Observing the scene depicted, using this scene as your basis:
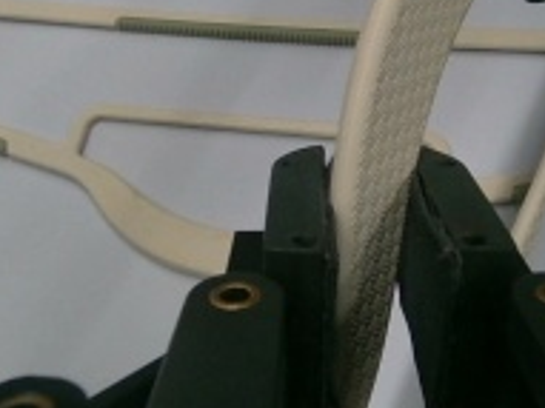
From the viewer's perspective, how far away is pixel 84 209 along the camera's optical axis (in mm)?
245

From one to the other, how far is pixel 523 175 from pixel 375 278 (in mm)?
164

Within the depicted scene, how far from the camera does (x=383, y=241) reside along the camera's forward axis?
0.297 feet

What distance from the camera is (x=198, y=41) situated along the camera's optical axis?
11.08 inches

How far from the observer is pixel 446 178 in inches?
3.52

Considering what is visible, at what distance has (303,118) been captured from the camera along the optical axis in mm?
257

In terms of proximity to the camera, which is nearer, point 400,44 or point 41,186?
point 400,44

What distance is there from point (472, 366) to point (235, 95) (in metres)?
0.21

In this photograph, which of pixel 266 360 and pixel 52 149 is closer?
pixel 266 360

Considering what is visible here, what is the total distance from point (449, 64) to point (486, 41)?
2.1 cm

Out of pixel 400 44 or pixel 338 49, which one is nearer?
pixel 400 44

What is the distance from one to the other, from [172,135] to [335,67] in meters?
0.08

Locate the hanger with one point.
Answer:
[423, 21]

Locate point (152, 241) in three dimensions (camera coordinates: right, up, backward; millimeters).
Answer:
(-44, -13, -233)

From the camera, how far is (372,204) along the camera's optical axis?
89 mm

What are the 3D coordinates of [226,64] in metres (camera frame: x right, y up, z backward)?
(-0.020, 0.063, -0.274)

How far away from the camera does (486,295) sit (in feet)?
0.23

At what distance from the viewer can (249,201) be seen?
0.788ft
